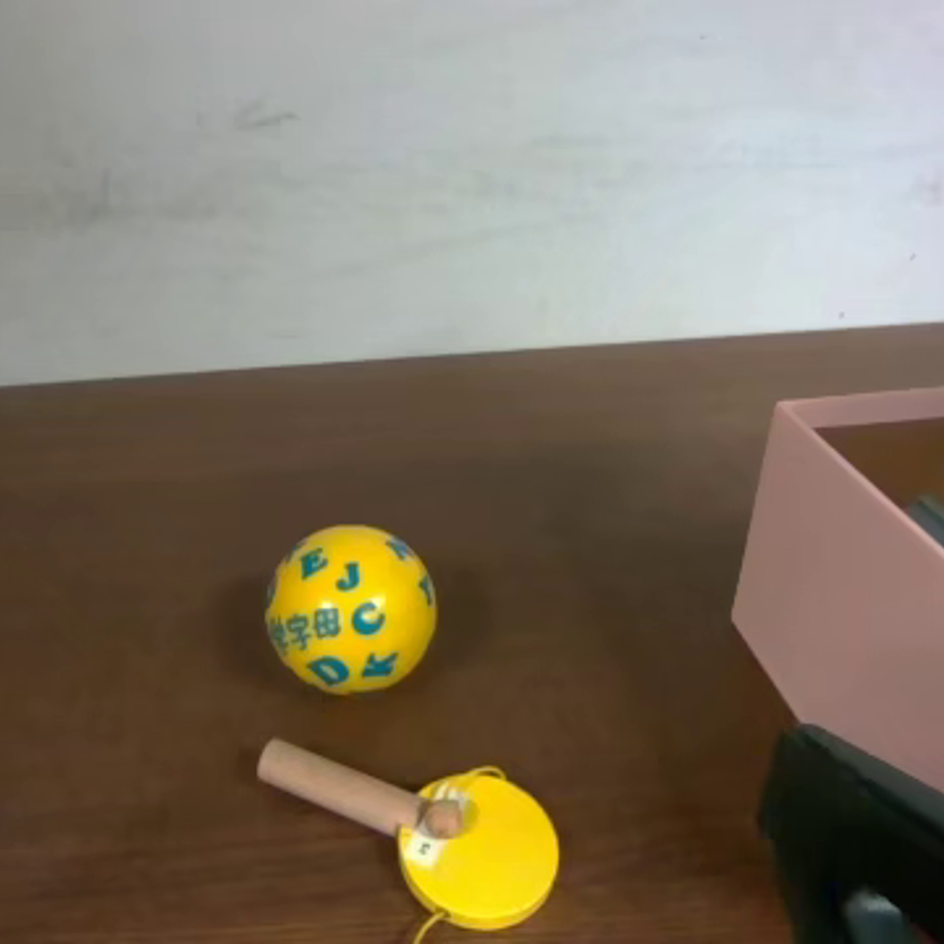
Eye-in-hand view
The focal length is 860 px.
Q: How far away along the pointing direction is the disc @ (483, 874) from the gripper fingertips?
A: 10.6cm
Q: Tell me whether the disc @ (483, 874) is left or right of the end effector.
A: right
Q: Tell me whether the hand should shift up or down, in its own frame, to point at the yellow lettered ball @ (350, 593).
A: down
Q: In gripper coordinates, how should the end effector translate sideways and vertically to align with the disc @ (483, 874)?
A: 3.5cm to the right / 14.9cm down
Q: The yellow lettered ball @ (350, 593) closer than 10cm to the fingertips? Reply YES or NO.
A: NO
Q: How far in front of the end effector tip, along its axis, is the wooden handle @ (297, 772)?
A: 14.3cm
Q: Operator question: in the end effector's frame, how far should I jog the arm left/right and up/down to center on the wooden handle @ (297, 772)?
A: 2.3cm to the left / 14.4cm down
